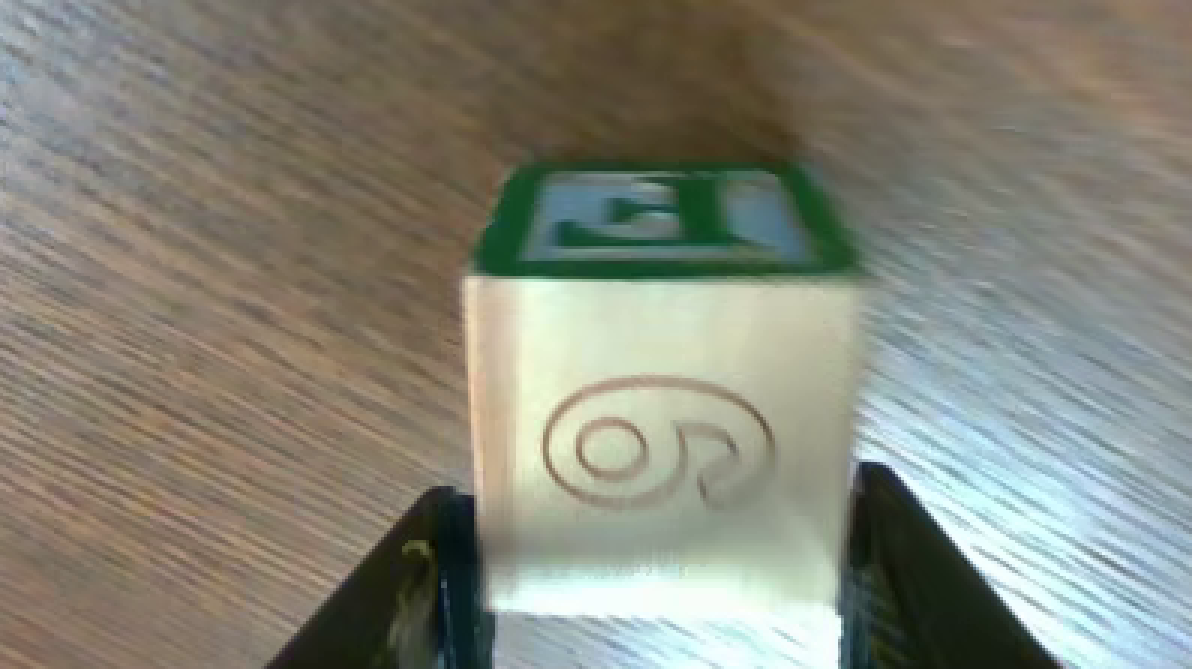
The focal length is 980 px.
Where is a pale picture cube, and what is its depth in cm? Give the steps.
Pixel: (662, 286)
Edge pixels: (472, 391), (854, 391)
Size in the image = 854 - 472 = 382 px
Physical size ≈ 3.0 cm
Depth = focal length · physical size / size in the image = 980 · 3.0 / 382 = 7.7 cm
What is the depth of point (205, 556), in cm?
11.7
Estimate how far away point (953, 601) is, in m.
0.067
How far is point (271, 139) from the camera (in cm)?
10.1
